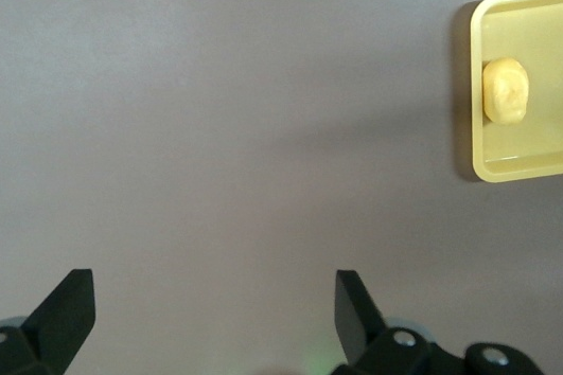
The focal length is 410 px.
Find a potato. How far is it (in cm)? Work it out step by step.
Location: (506, 90)
Endpoints: (505, 57), (505, 124)
Apparent size = 124 − 57 = 67 px
Physical size ≈ 9.2 cm
Distance from the camera = focal length × physical size / apparent size = 410 × 9.2 / 67 = 56.3 cm
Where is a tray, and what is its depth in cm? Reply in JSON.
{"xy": [524, 166], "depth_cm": 58.6}
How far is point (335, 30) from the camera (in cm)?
56.8
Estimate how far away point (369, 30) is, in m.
0.57
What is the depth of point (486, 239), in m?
0.62
